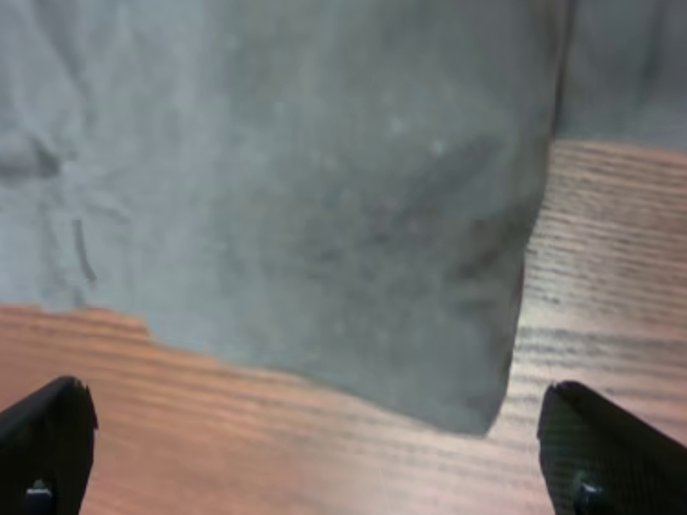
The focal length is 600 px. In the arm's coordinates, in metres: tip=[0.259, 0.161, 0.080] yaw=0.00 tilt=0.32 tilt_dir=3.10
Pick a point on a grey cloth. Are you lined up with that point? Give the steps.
Grey cloth: at (163, 88)
Going straight down, the gripper lands at: (405, 214)
Offset right in the image ≈ -0.071 m
Offset up in the image ≈ 0.030 m
Image right, in the arm's axes = (cos(yaw), sin(yaw)) = (cos(0.00), sin(0.00)) = (1.000, 0.000)
Image up, in the arm's axes = (-sin(yaw), cos(yaw)) = (0.000, 1.000)
Move = offset right × image right + offset up × image up = -0.071 × (1.000, 0.000) + 0.030 × (0.000, 1.000) = (-0.071, 0.030) m
Goal = tip + move = (0.259, 0.161) + (-0.071, 0.030) = (0.188, 0.191) m
Length of the move = √((-0.071)² + 0.030²) = 0.077 m
Lined up (within 0.02 m)? 0.077 ≥ 0.02, so no
